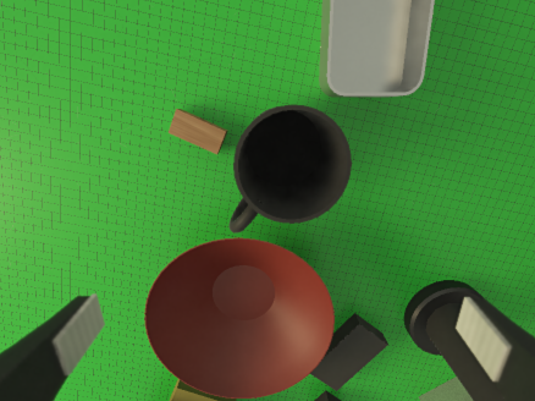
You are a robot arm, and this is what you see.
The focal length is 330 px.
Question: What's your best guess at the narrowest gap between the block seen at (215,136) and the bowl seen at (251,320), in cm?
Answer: 8.0

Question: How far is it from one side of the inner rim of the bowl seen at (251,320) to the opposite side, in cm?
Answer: 17.8

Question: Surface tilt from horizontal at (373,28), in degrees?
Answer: 0

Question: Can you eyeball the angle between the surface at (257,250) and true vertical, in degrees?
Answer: 42

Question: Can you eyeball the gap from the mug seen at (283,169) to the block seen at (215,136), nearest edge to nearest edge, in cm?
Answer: 1.7

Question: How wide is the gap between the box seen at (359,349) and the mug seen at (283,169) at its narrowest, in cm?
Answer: 16.5

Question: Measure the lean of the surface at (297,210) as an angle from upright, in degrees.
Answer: 0

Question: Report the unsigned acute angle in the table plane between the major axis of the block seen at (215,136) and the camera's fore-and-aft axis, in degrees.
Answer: 64

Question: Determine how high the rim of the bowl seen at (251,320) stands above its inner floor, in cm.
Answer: 5.9

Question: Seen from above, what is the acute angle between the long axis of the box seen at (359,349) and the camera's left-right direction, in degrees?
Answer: 51

